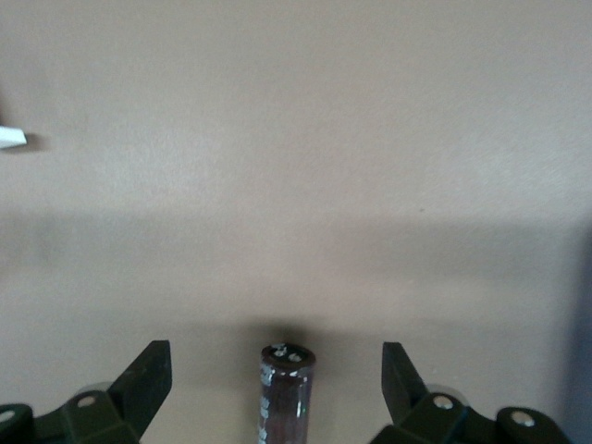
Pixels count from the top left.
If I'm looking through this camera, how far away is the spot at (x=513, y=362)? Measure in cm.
It's 19.7 centimeters away.
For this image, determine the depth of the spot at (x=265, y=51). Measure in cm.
The spot at (x=265, y=51) sits about 19.6 centimeters away.
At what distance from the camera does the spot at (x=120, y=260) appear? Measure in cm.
Close to 20.8 centimeters.
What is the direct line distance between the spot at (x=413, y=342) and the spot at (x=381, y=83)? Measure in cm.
About 14.4 centimeters, straight-line.
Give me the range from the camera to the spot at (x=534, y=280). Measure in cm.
Its depth is about 19.4 centimeters.
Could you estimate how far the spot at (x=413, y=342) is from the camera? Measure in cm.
That's 20.0 centimeters.
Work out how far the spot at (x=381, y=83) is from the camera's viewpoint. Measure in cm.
Estimated at 19.3 centimeters.
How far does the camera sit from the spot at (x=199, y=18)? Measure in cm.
Approximately 19.7 centimeters.
